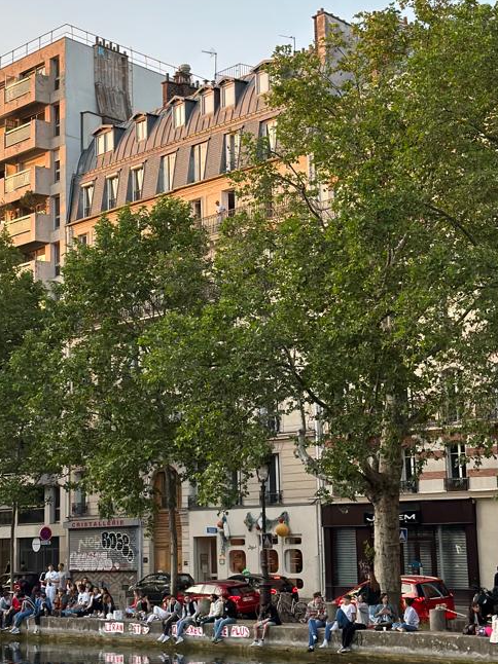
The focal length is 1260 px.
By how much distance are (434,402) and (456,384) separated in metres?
1.20

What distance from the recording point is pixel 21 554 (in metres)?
67.5

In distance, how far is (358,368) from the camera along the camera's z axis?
32103mm

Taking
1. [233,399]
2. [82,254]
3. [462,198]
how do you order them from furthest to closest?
[82,254]
[233,399]
[462,198]

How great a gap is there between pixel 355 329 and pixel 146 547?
3173 centimetres

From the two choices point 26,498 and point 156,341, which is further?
point 26,498

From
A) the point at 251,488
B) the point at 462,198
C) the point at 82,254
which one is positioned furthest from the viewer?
the point at 251,488

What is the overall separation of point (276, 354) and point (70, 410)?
12.4 metres

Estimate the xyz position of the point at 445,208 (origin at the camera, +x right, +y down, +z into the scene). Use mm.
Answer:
(4612, -2923, 29715)

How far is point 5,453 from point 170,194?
1265 centimetres

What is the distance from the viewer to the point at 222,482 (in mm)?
36902

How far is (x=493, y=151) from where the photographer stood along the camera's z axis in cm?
2793

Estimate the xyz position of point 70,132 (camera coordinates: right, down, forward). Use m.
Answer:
(-9.71, -10.89, 67.67)

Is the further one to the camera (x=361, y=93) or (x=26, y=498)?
(x=26, y=498)

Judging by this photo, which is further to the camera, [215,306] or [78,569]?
[78,569]

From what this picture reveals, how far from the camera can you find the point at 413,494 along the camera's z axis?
4852 cm

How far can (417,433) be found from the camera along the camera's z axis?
115ft

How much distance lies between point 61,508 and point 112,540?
4733 millimetres

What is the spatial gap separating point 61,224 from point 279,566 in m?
23.7

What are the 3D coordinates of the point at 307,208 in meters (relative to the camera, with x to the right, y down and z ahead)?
(1.78, -3.79, 38.38)

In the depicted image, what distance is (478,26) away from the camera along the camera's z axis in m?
27.5

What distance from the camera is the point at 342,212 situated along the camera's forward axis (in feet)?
104

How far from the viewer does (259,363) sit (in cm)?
3354
